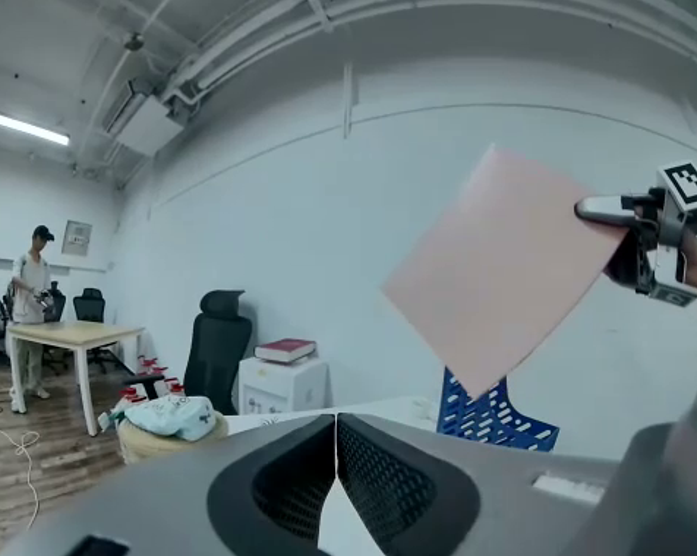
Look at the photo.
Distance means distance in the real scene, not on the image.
Query: How much is the distance from the point at [166, 300] to the point at [378, 223]? No need to be exact.
Result: A straight line from the point at [166, 300] to the point at [378, 223] would be 207 cm long.
Query: What is the depth value of the point at [378, 223]? No need to be exact.
Result: Seen from the camera, the point at [378, 223] lies at a depth of 105 cm.
Query: Give me the range from the camera to the point at [519, 193]. No need to be exact.
Result: In camera coordinates, the point at [519, 193] has a depth of 26 cm.
Query: At what distance from the camera does the point at [346, 214] appear? No need to be exact.
Result: The z-distance from the camera to the point at [346, 214] is 112 cm.
Query: Can you tell me whether the point at [374, 362] or the point at [180, 329] is closer to the camera?
Result: Checking the point at [374, 362] against the point at [180, 329], the one with less depth is the point at [374, 362].
Query: What is the Euclidean distance between the point at [519, 193] and the point at [180, 329]? No need to be exact.
Result: Straight-line distance, the point at [519, 193] to the point at [180, 329]: 222 cm.
Query: What is the depth value of the point at [336, 205]? No need to be exact.
Result: The estimated depth of the point at [336, 205] from the camera is 115 cm.
